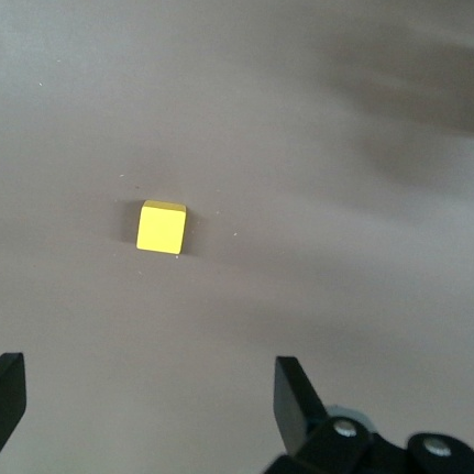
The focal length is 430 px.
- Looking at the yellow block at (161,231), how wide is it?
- 49 millimetres
